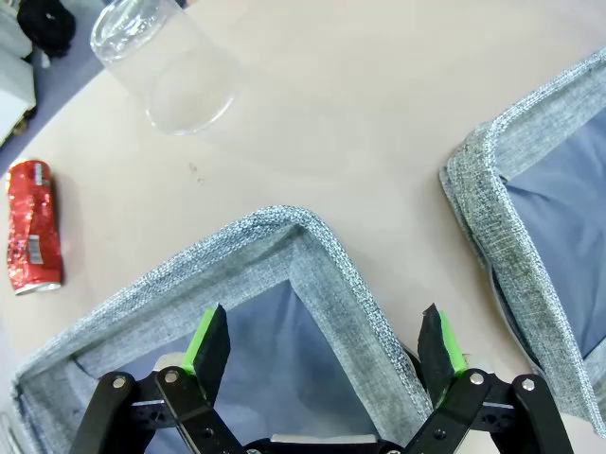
Between the spot at <546, 400> and the spot at <401, 148>, the one lying at greater depth is the spot at <401, 148>.
Comparing how far the spot at <260, 154> and the spot at <489, 333> are from the camera, the farther is the spot at <260, 154>.
The spot at <587, 327> appears at a camera distance of 8 inches.
